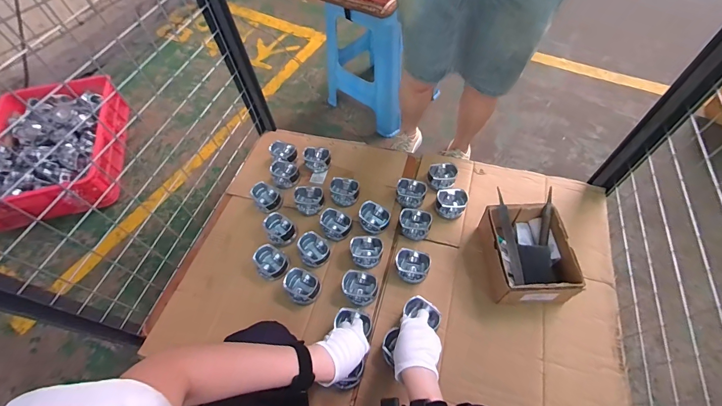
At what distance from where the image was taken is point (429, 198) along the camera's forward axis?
857 millimetres

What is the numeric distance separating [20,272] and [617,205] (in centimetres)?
167.9

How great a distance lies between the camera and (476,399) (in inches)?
24.07

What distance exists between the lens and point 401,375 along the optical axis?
51.1 cm

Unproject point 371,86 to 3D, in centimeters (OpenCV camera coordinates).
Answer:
(3.7, -41.8, 116.6)

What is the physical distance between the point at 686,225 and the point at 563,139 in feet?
2.37

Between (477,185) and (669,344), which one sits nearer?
(669,344)

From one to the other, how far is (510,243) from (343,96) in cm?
97.1

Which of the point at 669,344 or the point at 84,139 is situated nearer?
the point at 669,344

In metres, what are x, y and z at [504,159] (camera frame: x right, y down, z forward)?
(0.518, -0.156, 1.175)

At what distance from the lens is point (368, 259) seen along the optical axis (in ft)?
2.45

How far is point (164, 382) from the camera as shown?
0.37m

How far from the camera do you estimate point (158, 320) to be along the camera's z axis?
71.2 centimetres

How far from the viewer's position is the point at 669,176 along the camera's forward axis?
628 mm

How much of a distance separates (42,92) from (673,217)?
2095 mm

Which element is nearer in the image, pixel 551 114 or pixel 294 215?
pixel 294 215

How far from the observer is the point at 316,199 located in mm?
843

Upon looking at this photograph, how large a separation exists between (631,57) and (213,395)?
182.0 cm

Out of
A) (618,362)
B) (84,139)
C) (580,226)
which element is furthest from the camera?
(84,139)

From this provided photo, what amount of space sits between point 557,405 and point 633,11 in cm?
165.7

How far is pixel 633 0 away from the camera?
4.811 ft

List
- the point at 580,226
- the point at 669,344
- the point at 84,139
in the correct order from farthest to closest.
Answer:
the point at 84,139, the point at 580,226, the point at 669,344

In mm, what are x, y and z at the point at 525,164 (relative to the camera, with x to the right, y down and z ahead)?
(578, -134, 1147)
